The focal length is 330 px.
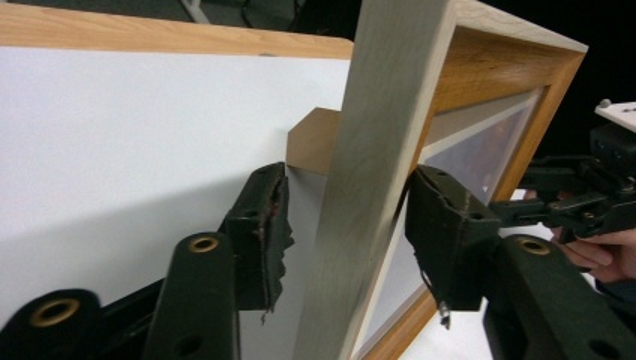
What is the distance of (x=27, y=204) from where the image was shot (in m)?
0.182

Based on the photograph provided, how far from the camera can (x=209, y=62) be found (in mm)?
349

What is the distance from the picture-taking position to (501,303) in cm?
7.1

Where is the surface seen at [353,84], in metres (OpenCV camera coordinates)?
(0.009, -0.025, 0.085)

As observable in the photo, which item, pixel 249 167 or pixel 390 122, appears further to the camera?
pixel 249 167

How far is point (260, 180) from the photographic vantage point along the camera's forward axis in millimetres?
95

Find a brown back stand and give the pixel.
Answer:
(315,138)

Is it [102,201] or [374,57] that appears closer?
[374,57]

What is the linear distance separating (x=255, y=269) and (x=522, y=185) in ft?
0.994

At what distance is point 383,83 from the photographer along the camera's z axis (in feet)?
0.261

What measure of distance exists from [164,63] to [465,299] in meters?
0.331

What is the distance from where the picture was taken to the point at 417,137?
3.27 inches

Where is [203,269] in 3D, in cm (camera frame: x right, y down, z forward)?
(-2.2, 1.7, 6.3)

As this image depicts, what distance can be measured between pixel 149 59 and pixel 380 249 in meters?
0.309

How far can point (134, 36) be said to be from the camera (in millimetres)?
348

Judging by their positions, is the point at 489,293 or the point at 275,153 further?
the point at 275,153

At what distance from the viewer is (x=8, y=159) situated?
0.632 ft

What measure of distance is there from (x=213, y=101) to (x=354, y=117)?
257 mm
